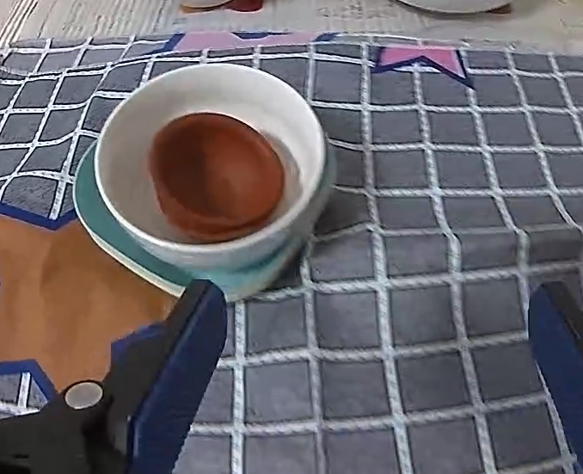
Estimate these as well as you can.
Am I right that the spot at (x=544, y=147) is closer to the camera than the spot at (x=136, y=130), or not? nope
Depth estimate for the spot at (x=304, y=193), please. approx. 26.4 cm
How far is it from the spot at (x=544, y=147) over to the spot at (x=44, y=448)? approx. 37.7 cm
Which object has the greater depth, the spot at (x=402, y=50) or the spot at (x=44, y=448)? the spot at (x=402, y=50)
